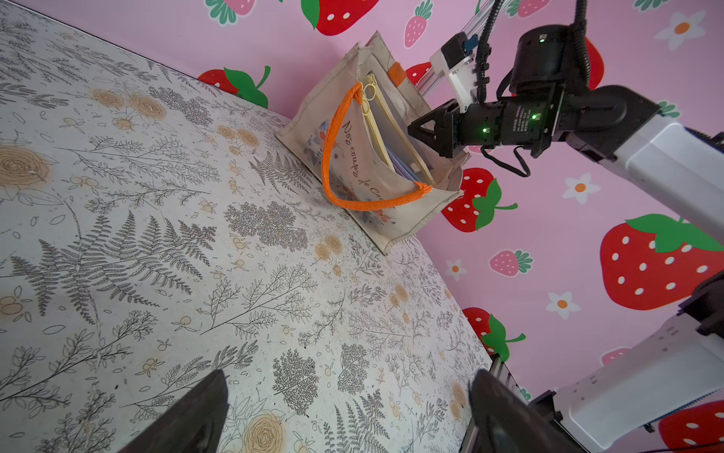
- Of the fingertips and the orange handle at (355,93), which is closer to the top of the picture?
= the orange handle at (355,93)
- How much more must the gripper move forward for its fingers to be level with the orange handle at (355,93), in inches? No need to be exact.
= 14
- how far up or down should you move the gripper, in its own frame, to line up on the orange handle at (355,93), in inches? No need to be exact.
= up 4
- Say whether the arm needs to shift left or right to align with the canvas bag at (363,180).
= right
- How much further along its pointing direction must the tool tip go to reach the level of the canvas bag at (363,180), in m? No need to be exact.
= 0.37
